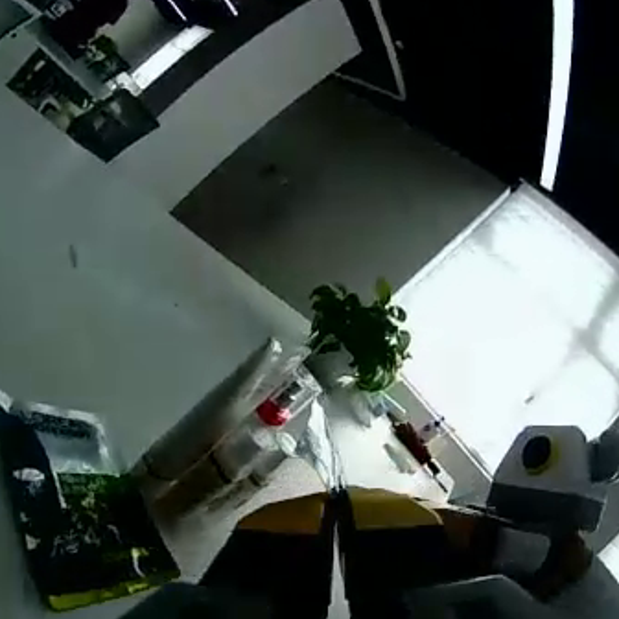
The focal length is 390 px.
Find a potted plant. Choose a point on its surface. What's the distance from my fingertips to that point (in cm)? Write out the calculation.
Where the fingertips would meet: pixel (325, 461), depth ≈ 12.4 cm
Potted plant: pixel (352, 328), depth ≈ 117.8 cm
Forward = object depth - fingertip depth = 117.8 - 12.4 = 105.4 cm
Right of the fingertips ≈ 6.1 cm
Down from the fingertips ≈ 0.2 cm
Distance = sqrt(forward^2 + right^2 + down^2) = sqrt(105.4^2 + 6.1^2 + 0.2^2) = 105.6 cm
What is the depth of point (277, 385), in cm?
29.1
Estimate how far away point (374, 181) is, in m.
3.137
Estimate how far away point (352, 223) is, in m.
3.060
